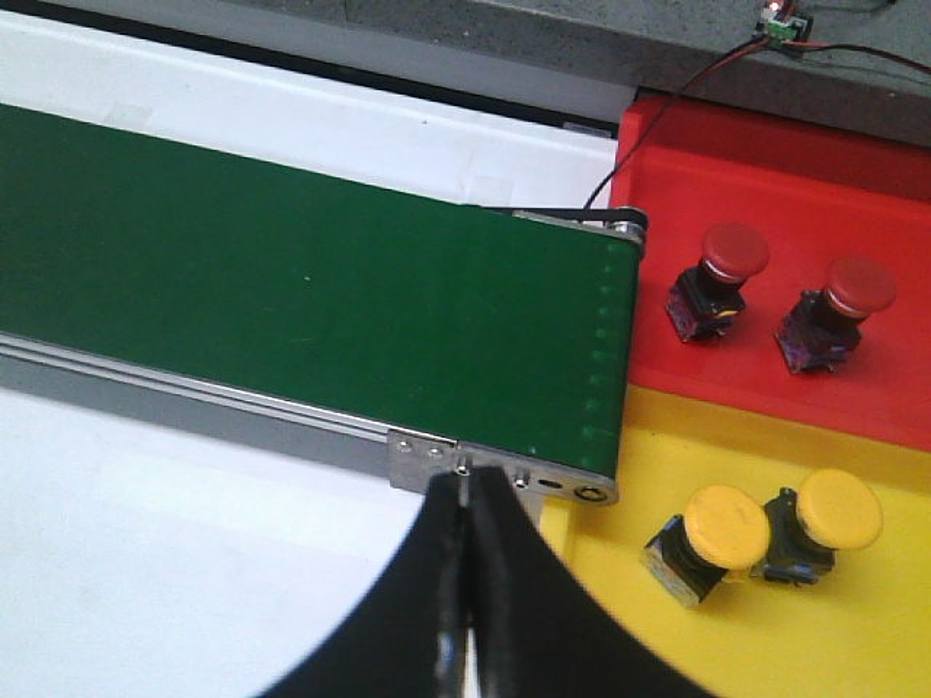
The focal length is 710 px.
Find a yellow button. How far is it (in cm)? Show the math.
Position in the image: (838, 509)
Endpoints: (797, 508), (880, 508)
Span in the image = 880 - 797 = 83 px
Physical span: about 3.7 cm
Depth = focal length * physical span / span in the image = 710 * 3.7 / 83 = 31.7 cm
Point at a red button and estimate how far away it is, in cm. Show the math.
Position in the image: (735, 250)
Endpoints: (703, 252), (768, 252)
Span in the image = 768 - 703 = 65 px
Physical span: about 3.6 cm
Depth = focal length * physical span / span in the image = 710 * 3.6 / 65 = 39.3 cm
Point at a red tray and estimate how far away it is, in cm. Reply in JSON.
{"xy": [829, 195], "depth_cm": 54.3}
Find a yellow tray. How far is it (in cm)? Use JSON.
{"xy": [851, 633], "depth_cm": 37.1}
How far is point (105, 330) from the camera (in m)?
0.361
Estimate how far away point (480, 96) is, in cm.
58.0
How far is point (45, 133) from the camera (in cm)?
43.3
